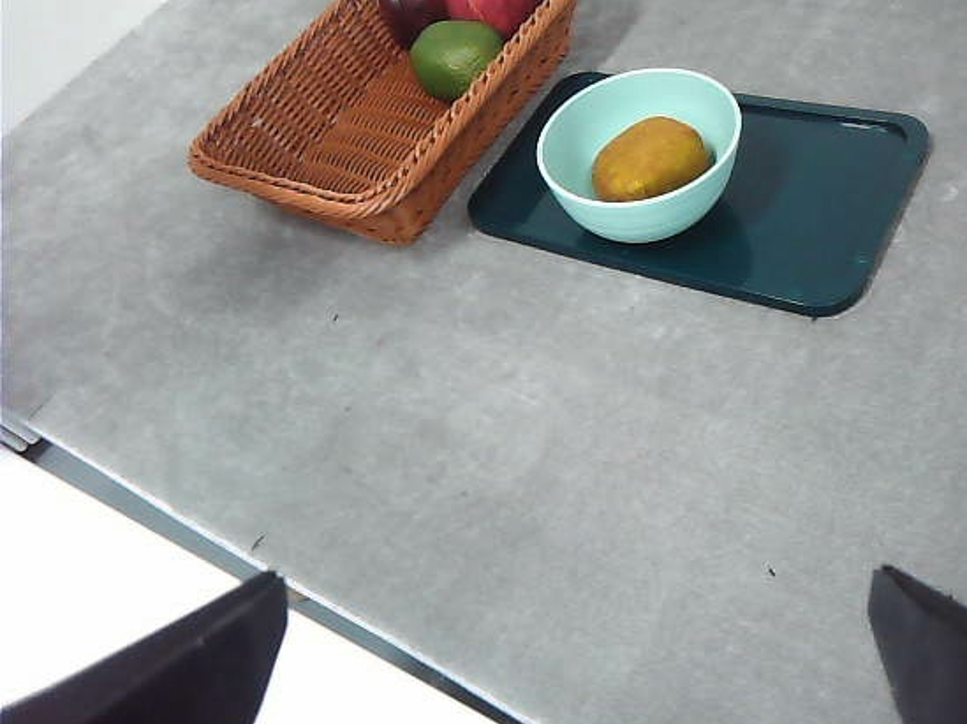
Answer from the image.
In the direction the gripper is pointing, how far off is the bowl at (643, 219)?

About 35.3 cm, forward only.

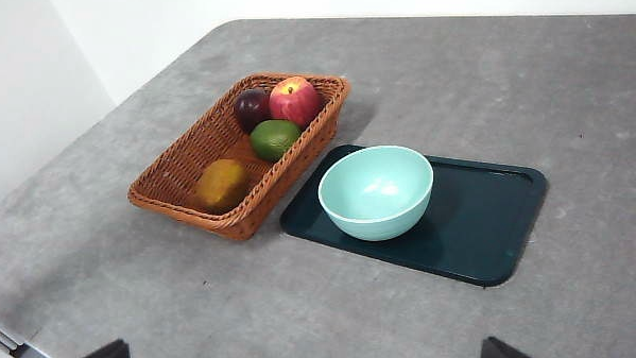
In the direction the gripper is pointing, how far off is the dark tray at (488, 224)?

About 35.8 cm, forward only.

